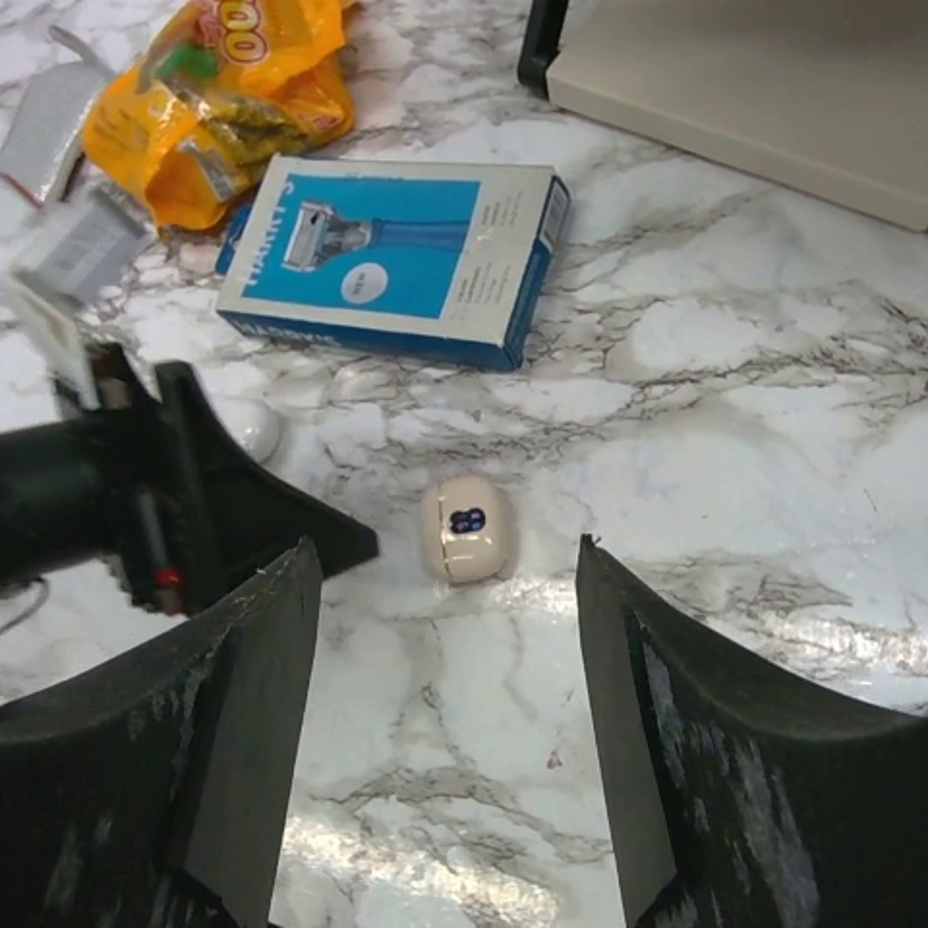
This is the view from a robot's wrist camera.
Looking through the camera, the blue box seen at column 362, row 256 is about 17.6 inches away.
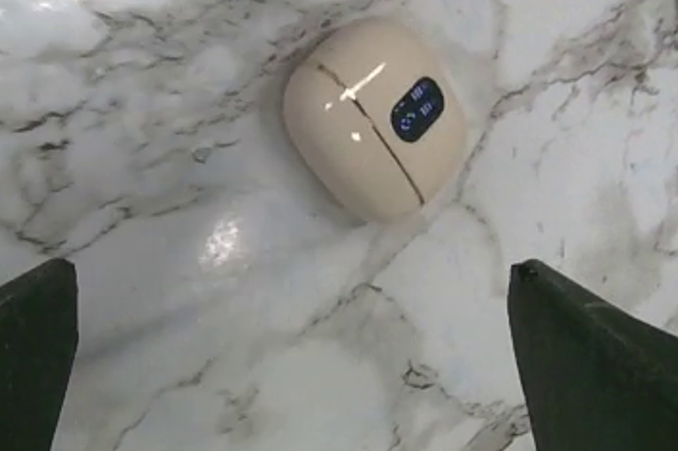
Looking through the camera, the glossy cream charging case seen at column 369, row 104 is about 7.7 inches away.
